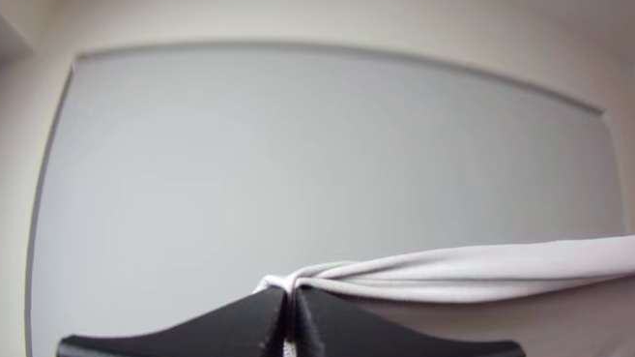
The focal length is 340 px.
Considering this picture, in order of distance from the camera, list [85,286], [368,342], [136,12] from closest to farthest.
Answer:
[368,342] → [85,286] → [136,12]

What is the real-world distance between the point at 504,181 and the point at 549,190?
0.533ft

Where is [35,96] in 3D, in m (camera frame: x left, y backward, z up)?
(0.876, -0.751, 0.285)

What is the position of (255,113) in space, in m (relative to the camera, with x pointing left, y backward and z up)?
(0.136, -0.731, 0.146)

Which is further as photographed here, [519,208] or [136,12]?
[136,12]

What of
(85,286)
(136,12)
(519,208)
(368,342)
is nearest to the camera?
(368,342)

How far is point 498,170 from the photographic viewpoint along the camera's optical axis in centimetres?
73.2

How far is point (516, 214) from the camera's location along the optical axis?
0.707 metres

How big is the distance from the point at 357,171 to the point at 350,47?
0.325m

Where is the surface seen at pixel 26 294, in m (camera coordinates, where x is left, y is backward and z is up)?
(0.750, -0.579, -0.289)

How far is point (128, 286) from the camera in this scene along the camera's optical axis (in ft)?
2.006

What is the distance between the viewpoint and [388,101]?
2.489 ft

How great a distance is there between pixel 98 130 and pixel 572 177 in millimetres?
1282

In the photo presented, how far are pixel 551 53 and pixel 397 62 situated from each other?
0.642 meters

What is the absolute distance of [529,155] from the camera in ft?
2.466

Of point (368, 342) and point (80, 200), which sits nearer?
point (368, 342)

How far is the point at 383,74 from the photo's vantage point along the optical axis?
2.553 feet

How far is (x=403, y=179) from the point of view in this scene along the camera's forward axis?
70.9 centimetres

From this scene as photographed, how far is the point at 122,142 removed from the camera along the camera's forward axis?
698 mm

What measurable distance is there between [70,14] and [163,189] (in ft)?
2.742

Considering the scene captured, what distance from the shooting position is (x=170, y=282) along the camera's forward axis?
622 millimetres

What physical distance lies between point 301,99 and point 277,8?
0.312m

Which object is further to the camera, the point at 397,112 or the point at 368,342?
the point at 397,112
